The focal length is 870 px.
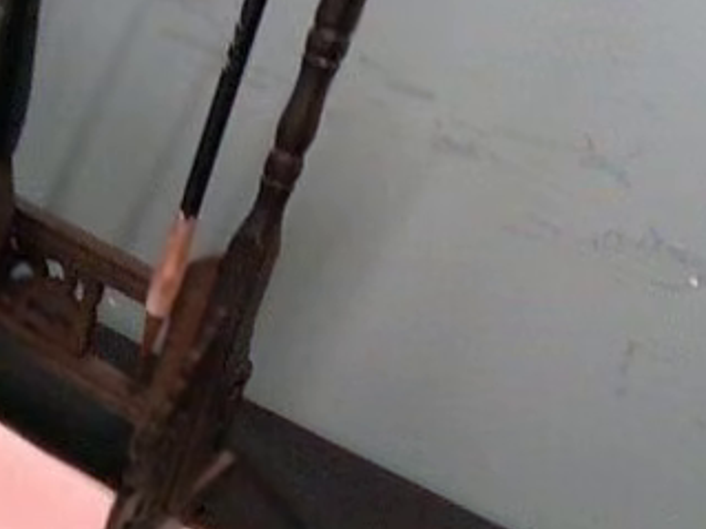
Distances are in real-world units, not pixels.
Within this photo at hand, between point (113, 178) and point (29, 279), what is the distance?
130 mm

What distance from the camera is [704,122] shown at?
366mm

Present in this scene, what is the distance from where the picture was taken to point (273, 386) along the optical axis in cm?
44.3

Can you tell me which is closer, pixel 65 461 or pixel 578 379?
pixel 65 461

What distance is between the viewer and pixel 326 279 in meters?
0.422

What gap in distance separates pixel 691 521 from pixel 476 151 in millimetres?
202

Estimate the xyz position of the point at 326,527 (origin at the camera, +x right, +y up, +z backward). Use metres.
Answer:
(-0.012, -0.116, -0.377)

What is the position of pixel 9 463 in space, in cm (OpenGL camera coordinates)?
(-13.7, -8.0, -34.4)

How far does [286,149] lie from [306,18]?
0.152m

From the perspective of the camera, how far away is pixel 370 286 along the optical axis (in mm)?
417

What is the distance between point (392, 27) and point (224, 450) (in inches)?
8.10

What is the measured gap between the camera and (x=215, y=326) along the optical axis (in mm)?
292

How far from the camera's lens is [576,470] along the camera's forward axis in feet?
1.340

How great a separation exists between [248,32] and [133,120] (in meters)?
0.192

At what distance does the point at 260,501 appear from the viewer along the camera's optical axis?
1.239ft

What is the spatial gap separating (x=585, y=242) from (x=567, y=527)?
0.142m

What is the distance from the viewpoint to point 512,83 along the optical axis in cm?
38.2

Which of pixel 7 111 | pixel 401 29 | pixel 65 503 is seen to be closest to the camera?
pixel 7 111

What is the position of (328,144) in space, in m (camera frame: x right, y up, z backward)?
(-0.011, 0.054, -0.404)

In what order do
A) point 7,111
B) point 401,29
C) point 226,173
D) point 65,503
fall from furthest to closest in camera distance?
point 226,173, point 401,29, point 65,503, point 7,111

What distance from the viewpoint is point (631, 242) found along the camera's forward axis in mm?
381

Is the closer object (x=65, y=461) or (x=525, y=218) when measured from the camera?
(x=65, y=461)

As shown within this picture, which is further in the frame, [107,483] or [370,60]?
[370,60]
